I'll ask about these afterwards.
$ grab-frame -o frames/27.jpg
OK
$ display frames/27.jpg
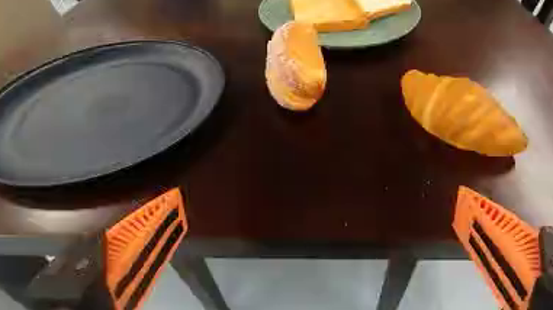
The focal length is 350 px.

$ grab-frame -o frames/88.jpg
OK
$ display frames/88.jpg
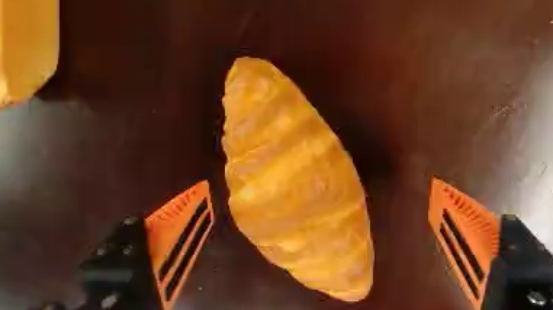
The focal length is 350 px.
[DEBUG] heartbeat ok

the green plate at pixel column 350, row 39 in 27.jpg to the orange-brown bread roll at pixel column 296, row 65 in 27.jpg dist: 0.175 m
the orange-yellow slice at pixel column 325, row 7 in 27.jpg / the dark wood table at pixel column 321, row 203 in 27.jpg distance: 0.340 m
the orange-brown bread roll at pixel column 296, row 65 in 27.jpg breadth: 0.065 m
